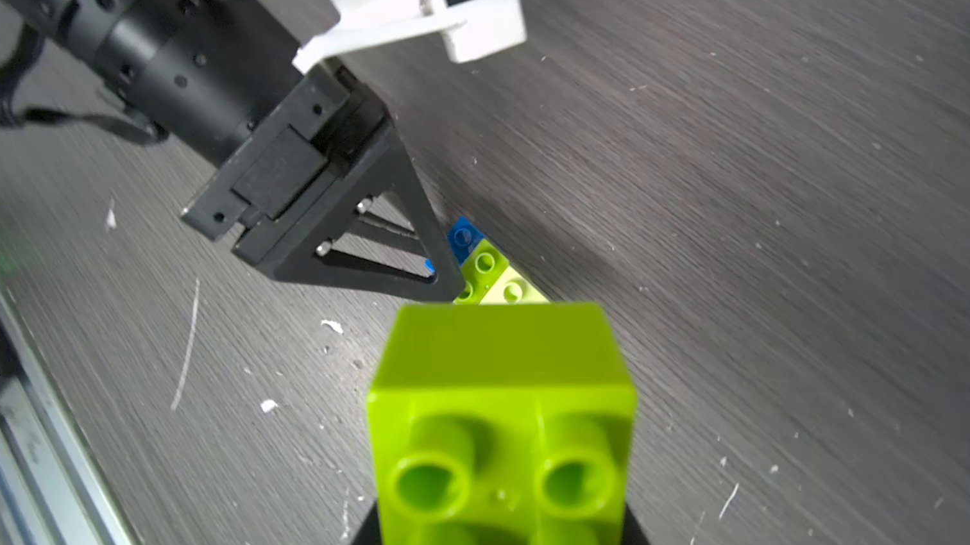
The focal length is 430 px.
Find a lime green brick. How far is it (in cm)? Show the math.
Pixel: (502, 397)
Edges: (374, 455), (629, 455)
Size in pixels = 629 - 374 = 255 px
Physical size ~ 3.5 cm
Depth = focal length * physical size / size in pixels = 430 * 3.5 / 255 = 5.9 cm
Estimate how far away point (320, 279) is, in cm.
16.0
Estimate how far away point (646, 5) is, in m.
0.249
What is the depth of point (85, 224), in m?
0.329
